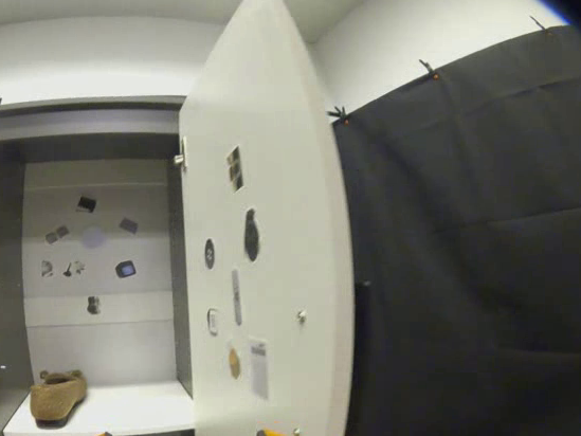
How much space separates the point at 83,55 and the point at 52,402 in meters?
1.509

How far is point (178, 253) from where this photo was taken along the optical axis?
0.685 meters

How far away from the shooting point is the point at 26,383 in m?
0.463

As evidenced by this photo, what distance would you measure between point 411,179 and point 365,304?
50.8 centimetres

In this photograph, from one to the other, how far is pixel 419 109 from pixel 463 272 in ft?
2.058

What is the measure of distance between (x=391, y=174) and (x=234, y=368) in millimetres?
1041

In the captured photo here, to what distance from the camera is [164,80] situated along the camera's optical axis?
50.89 inches

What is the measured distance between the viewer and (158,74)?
1.293 metres

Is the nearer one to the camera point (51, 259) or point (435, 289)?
point (51, 259)

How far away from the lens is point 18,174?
58.0cm

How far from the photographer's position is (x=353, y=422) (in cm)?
104.5

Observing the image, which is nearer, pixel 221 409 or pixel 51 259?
pixel 221 409

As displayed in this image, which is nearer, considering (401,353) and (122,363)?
(122,363)

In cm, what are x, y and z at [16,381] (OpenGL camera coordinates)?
(-48.3, -32.5, -40.9)

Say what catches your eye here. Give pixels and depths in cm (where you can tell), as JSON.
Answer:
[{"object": "open door", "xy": [273, 248]}, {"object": "shoe cabinet", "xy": [83, 279], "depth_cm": 64.2}]

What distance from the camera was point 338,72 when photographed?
164.5cm

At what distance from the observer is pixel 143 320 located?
681 millimetres

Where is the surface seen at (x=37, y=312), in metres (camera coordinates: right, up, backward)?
(-0.533, -0.215, -0.567)
